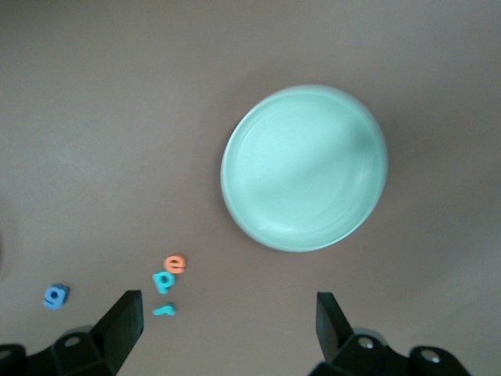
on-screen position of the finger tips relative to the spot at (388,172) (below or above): Below
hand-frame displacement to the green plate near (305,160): Right 8 cm, then up 7 cm, then forward 23 cm
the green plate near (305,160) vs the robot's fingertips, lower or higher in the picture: Higher
